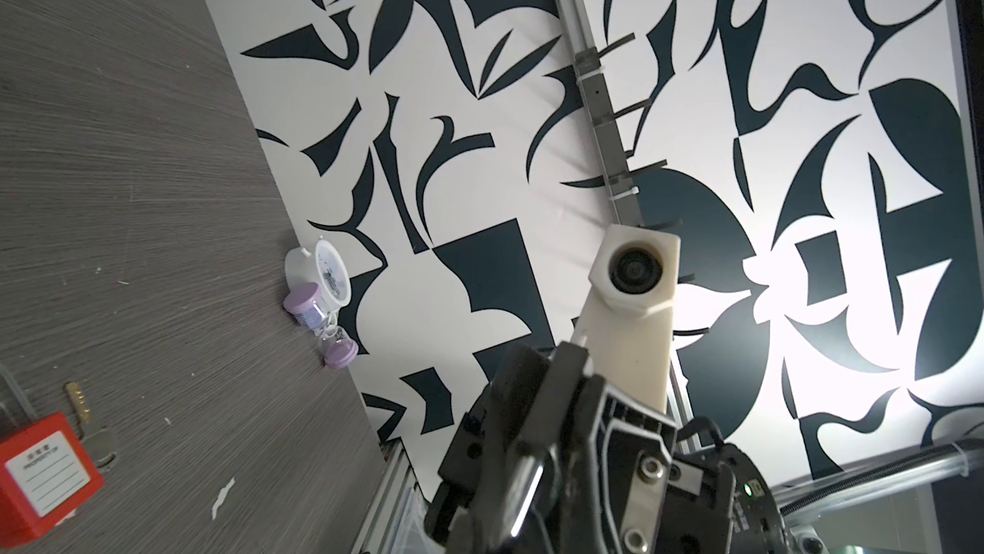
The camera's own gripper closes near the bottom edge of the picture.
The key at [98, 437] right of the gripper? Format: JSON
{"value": false}
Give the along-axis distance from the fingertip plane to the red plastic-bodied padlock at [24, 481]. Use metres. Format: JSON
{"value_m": 0.090}
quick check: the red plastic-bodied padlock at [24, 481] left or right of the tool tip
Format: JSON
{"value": "left"}
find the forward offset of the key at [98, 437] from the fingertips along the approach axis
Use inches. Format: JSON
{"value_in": 5.5}
